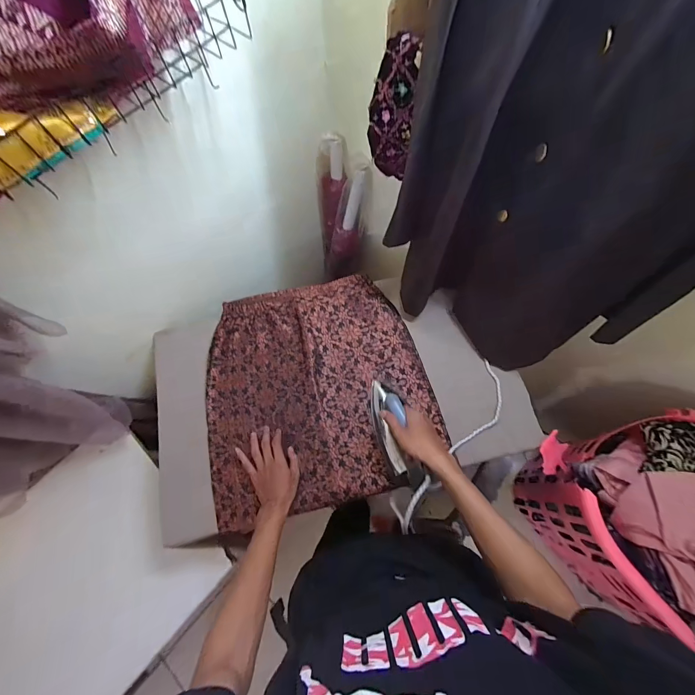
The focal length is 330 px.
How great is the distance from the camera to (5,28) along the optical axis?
0.312 metres

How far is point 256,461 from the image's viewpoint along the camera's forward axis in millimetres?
633

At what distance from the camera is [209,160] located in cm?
63.8

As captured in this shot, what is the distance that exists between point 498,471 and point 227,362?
87.1cm

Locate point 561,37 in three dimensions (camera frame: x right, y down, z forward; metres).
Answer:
(0.218, -0.316, 0.332)

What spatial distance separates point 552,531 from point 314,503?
22.70 inches

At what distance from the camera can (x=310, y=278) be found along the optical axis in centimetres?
109.3

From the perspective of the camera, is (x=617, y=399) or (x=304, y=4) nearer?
(x=304, y=4)

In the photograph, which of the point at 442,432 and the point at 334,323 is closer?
the point at 442,432

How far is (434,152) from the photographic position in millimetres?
481

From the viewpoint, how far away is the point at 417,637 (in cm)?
32.4

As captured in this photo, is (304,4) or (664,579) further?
(304,4)

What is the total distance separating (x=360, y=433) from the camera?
2.232 feet

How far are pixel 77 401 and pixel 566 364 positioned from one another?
3.864 feet

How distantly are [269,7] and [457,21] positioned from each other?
15.31 inches

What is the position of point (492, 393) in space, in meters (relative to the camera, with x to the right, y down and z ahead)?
(0.317, 0.101, 0.711)

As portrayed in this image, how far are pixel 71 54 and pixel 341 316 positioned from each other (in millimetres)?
573

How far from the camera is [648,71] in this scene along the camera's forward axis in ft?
1.042

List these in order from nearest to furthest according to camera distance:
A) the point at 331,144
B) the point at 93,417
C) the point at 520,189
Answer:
the point at 520,189
the point at 93,417
the point at 331,144

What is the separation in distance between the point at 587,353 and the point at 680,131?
0.601 metres

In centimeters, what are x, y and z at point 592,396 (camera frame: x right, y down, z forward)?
(66.1, 13.3, 87.9)

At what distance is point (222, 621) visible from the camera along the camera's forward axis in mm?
390

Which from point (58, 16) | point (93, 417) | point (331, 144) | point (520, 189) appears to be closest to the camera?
point (58, 16)
